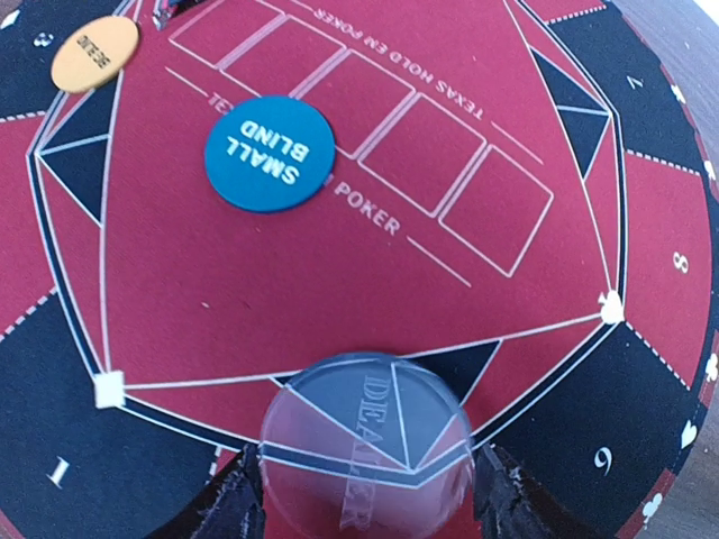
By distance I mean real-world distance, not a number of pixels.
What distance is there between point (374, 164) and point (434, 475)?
4.28 inches

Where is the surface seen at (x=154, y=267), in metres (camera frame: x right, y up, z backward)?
(-0.075, 0.000, -0.121)

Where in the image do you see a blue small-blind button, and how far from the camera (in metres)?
(270, 153), 0.131 metres

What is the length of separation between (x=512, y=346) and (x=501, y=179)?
0.067 m

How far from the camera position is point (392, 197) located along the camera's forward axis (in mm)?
138

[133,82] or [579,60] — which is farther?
[579,60]

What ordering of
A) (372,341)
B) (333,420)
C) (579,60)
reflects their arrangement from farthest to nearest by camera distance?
(579,60), (372,341), (333,420)

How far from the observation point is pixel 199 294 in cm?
12.2

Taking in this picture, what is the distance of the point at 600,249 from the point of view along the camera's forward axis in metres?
0.147

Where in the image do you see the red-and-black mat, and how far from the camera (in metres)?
(225, 292), 0.123 metres

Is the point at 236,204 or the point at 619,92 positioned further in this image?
the point at 619,92

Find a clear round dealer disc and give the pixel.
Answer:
(365, 444)

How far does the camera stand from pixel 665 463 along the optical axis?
0.432 feet

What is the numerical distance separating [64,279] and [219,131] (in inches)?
3.29

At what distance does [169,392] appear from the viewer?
0.113 meters

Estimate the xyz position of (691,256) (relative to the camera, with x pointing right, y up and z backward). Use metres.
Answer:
(0.181, 0.005, -0.157)

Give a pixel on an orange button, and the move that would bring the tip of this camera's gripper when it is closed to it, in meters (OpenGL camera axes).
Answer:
(94, 53), offset (-0.131, 0.157, -0.039)

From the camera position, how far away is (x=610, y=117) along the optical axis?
0.548 ft

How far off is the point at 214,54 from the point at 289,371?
137mm

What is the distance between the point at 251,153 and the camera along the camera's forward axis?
0.131m

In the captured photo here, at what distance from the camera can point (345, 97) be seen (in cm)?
14.5
